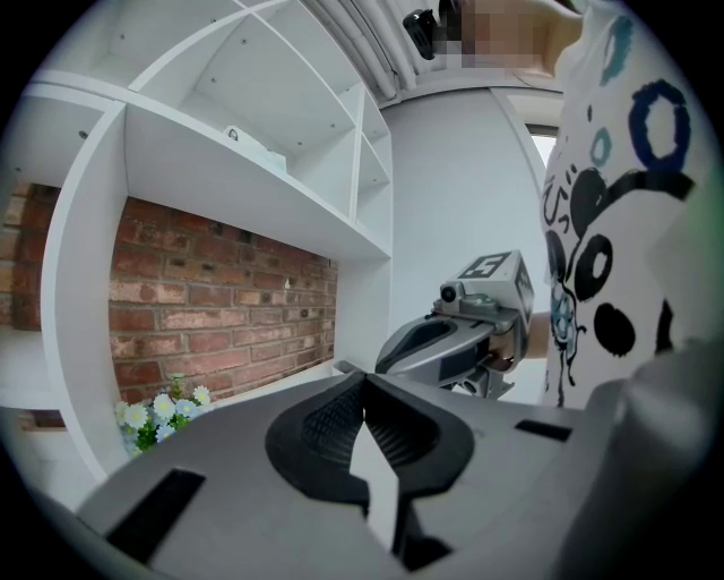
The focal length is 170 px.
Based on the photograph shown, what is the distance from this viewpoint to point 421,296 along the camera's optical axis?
87.4 cm

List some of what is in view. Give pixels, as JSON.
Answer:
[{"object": "pack", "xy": [256, 146]}]

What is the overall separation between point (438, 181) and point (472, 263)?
0.94 metres

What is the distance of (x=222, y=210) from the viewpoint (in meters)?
0.27

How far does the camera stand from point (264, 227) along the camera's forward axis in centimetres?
36.6

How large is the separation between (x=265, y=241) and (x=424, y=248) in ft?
2.49

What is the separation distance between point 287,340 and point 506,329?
62.2 centimetres

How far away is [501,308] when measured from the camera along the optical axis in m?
0.14

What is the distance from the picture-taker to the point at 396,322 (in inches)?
36.46

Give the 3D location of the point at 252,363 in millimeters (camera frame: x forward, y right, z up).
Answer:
(451, -337, -227)

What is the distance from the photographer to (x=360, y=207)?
0.69 metres

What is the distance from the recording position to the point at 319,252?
58.4 centimetres

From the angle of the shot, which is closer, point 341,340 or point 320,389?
point 320,389

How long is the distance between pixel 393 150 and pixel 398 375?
1390 mm

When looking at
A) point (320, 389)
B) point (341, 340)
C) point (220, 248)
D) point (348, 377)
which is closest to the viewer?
point (320, 389)

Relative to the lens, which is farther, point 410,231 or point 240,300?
point 410,231

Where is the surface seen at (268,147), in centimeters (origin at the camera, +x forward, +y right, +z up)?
(39.2, -28.4, 43.1)

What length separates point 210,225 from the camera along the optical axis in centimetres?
33.5
